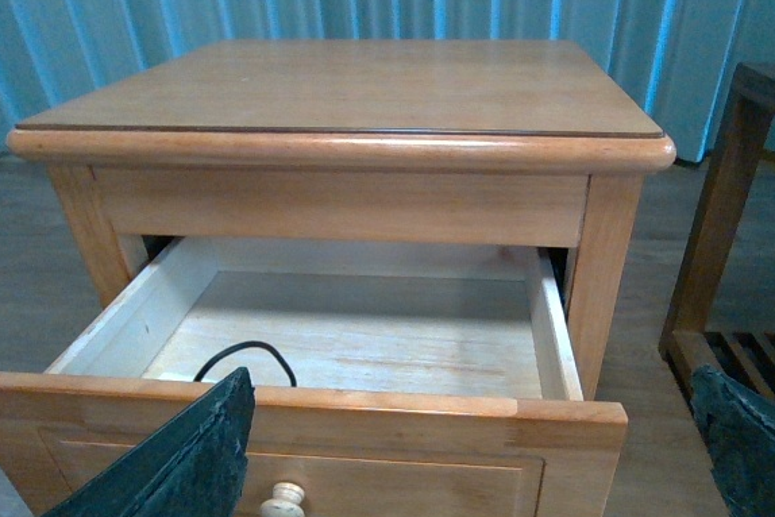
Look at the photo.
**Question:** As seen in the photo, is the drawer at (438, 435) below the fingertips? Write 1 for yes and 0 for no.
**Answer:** 1

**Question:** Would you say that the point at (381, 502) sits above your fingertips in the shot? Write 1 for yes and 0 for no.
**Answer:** 0

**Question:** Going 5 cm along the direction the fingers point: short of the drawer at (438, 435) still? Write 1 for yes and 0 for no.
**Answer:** 1

